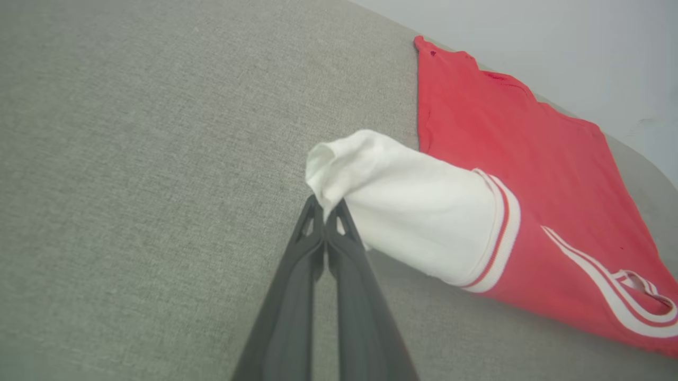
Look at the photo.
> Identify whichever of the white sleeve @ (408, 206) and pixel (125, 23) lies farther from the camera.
Pixel (125, 23).
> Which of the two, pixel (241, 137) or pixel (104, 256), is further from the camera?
Pixel (241, 137).
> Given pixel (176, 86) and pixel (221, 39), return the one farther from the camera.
Pixel (221, 39).
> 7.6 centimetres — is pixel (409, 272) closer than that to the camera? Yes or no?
No.
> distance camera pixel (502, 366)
17.8 centimetres.
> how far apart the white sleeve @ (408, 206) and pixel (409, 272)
9.1 centimetres.
